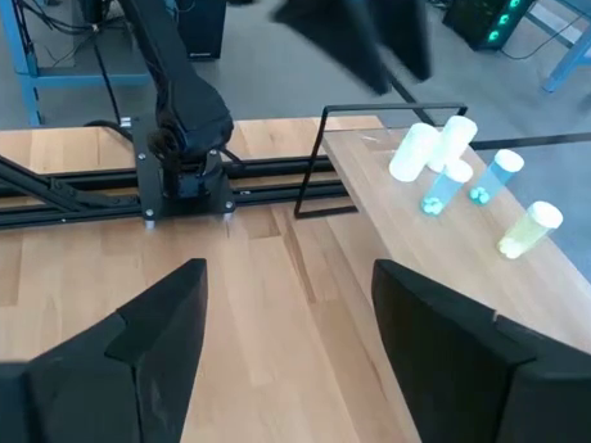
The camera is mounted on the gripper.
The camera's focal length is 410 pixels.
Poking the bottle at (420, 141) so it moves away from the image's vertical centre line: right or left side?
left

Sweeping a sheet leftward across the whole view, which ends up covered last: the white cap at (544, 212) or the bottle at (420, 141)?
the bottle

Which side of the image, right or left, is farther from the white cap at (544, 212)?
left

